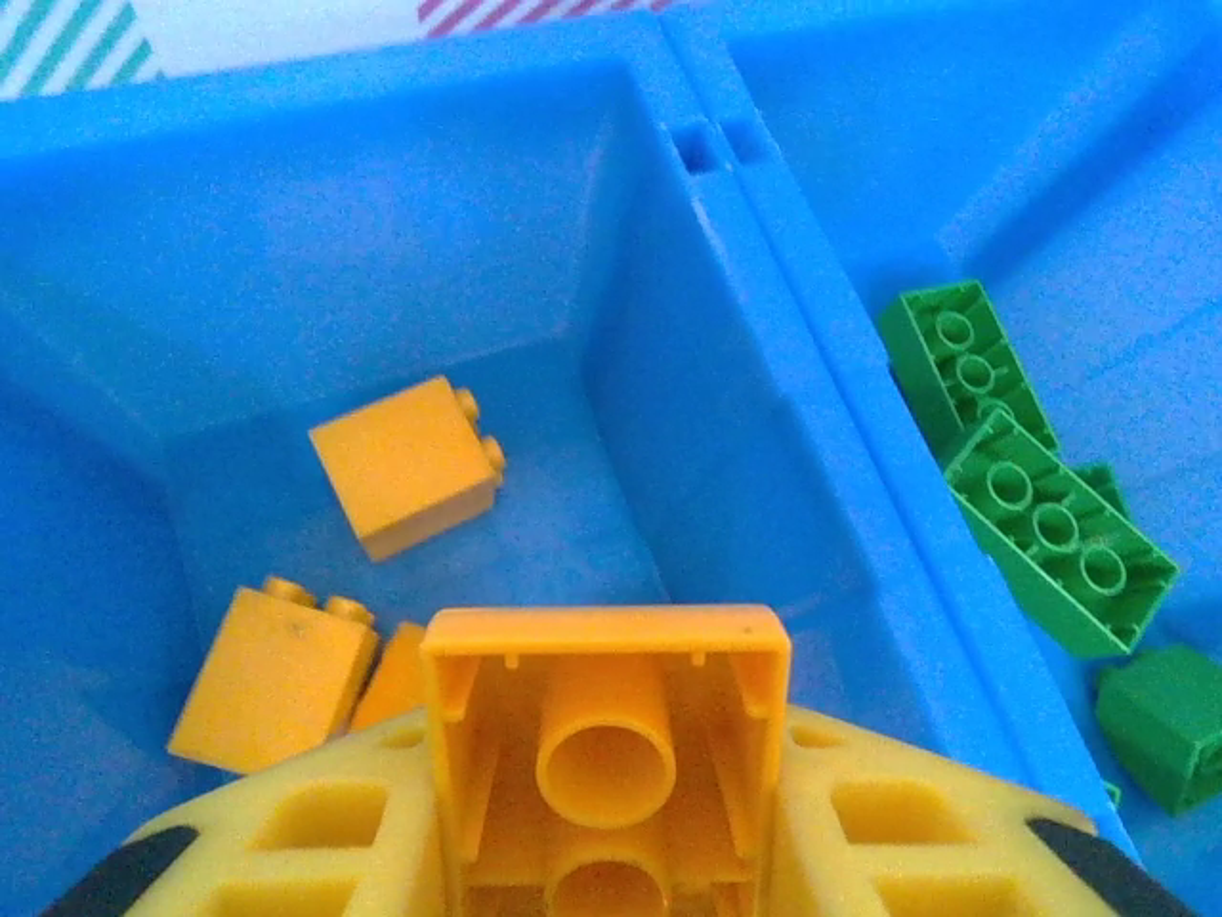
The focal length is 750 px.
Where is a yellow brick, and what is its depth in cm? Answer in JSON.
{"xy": [409, 467], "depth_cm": 19.2}
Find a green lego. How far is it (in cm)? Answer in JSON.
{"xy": [1083, 574], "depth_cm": 19.6}
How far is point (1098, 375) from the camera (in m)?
0.239
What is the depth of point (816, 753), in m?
0.074
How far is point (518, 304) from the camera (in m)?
0.216
